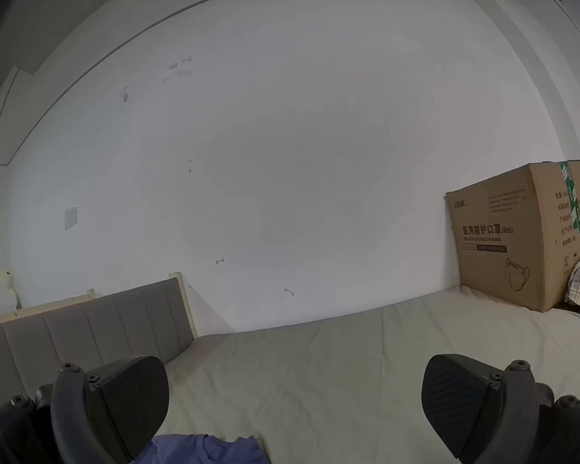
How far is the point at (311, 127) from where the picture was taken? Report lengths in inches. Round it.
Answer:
About 46 in from the camera.
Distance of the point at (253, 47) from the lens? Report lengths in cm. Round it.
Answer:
123 cm or so.
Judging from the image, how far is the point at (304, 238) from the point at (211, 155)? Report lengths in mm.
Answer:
Approximately 702 mm.
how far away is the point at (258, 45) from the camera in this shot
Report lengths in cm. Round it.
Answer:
Roughly 123 cm.
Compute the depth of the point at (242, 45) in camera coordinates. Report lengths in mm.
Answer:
Around 1243 mm.
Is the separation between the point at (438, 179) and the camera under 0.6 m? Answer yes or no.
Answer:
No
